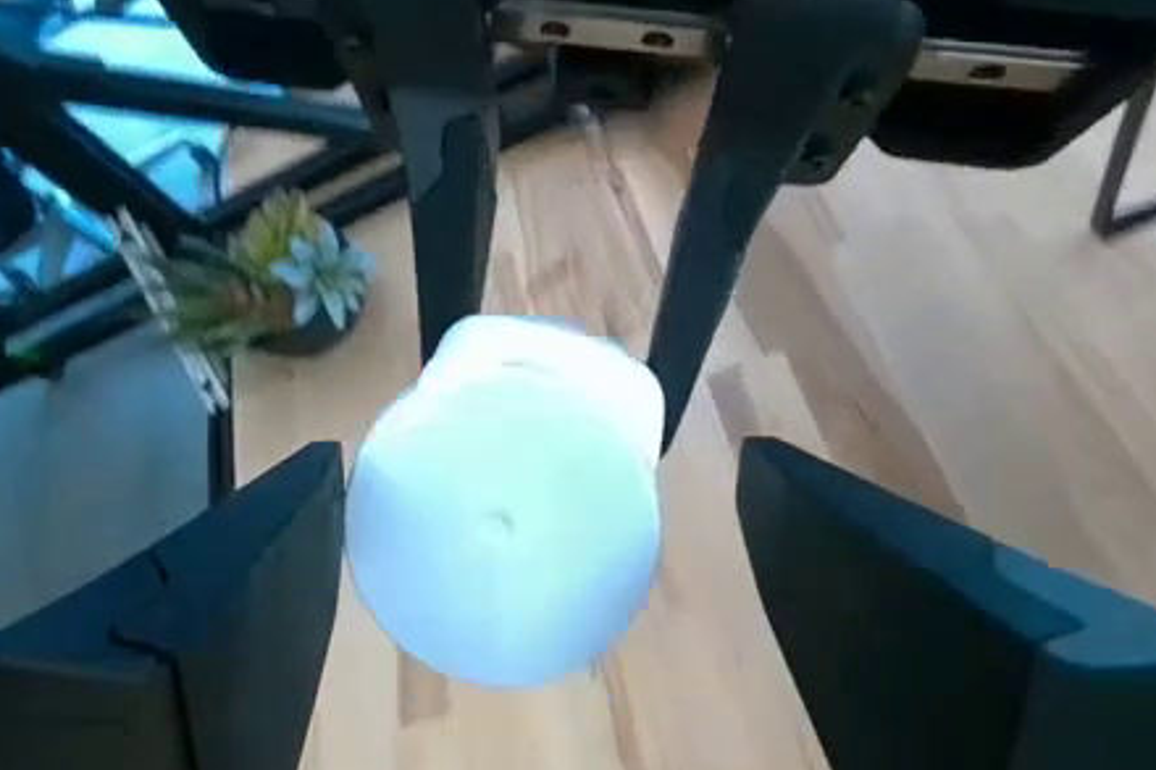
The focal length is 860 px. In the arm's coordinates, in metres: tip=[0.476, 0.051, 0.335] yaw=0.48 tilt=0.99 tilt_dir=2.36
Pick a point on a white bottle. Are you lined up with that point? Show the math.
White bottle: at (503, 482)
Where the gripper would land if it went straight down: (560, 472)
Offset right in the image ≈ -0.005 m
Offset up in the image ≈ -0.003 m
Image right, in the arm's axes = (cos(yaw), sin(yaw)) = (cos(0.48), sin(0.48)) = (0.887, 0.462)
Image up, in the arm's axes = (-sin(yaw), cos(yaw)) = (-0.462, 0.887)
Move = offset right · image right + offset up · image up = -0.005 · (0.887, 0.462) + (-0.003) · (-0.462, 0.887) = (-0.003, -0.005) m
New position = tip + move = (0.476, 0.051) + (-0.003, -0.005) = (0.473, 0.046) m
Distance to move = √((-0.003)² + (-0.005)²) = 0.006 m
Lined up (within 0.02 m)? 0.006 < 0.02, so yes
